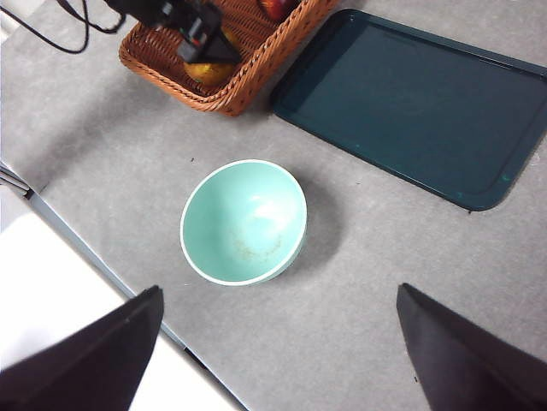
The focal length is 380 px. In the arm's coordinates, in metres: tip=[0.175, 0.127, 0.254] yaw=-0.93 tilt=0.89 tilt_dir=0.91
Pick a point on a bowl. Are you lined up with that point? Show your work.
Bowl: at (244, 223)
Where the gripper would land if lowered straight down: (365, 364)
Error right in the image ~ -0.110 m
Error up in the image ~ 0.135 m
Image right, in the arm's axes = (cos(yaw), sin(yaw)) = (cos(-0.93), sin(-0.93)) = (0.598, -0.802)
Image up, in the arm's axes = (-sin(yaw), cos(yaw)) = (0.802, 0.598)
Move = error right * image right + error up * image up = -0.110 * (0.598, -0.802) + 0.135 * (0.802, 0.598) = (0.042, 0.169) m
New position = tip + move = (0.175, 0.127) + (0.042, 0.169) = (0.217, 0.296) m
Distance to move = sqrt(0.042**2 + 0.169**2) = 0.174 m
Lined up (within 0.02 m)? 0.174 >= 0.02, so no
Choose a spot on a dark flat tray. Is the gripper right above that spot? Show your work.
Dark flat tray: at (410, 103)
Where the gripper would land if lowered straight down: (365, 364)
Error right in the image ~ 0.069 m
Error up in the image ~ 0.248 m
Image right, in the arm's axes = (cos(yaw), sin(yaw)) = (cos(-0.93), sin(-0.93)) = (0.598, -0.802)
Image up, in the arm's axes = (-sin(yaw), cos(yaw)) = (0.802, 0.598)
Move = error right * image right + error up * image up = 0.069 * (0.598, -0.802) + 0.248 * (0.802, 0.598) = (0.240, 0.093) m
New position = tip + move = (0.175, 0.127) + (0.240, 0.093) = (0.415, 0.220) m
Distance to move = sqrt(0.240**2 + 0.093**2) = 0.257 m
Lined up (within 0.02 m)? 0.257 >= 0.02, so no
